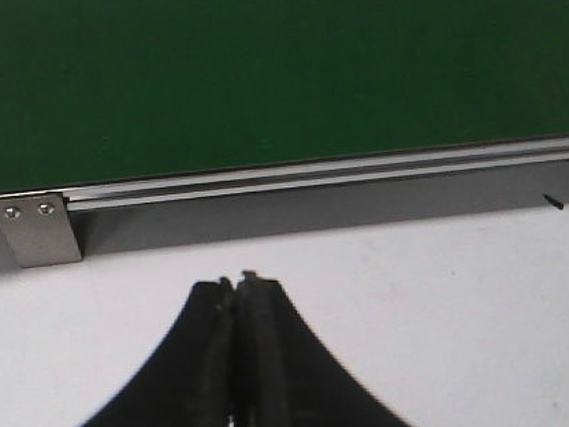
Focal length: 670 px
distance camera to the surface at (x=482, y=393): 35.1 cm
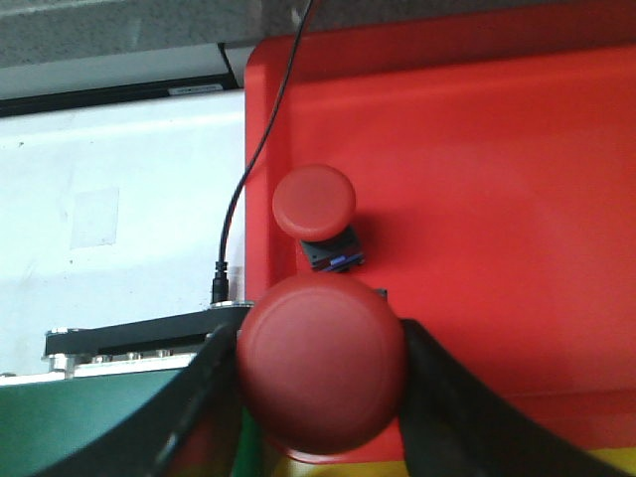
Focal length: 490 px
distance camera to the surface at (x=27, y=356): 28.9 cm
